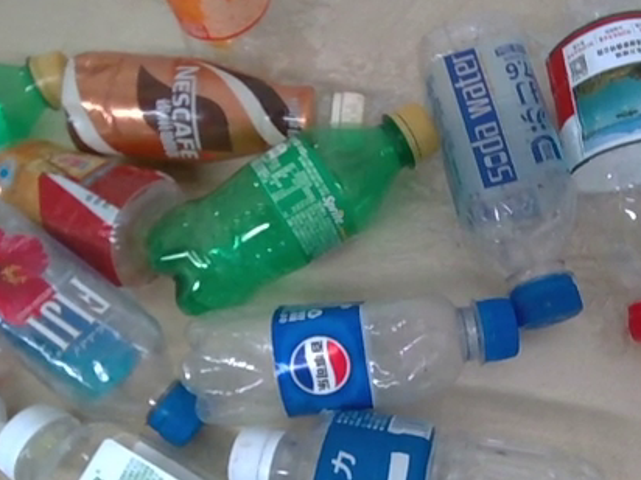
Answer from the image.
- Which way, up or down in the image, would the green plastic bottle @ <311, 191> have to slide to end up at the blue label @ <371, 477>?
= down
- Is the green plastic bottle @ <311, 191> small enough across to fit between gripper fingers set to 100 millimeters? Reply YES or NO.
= YES.
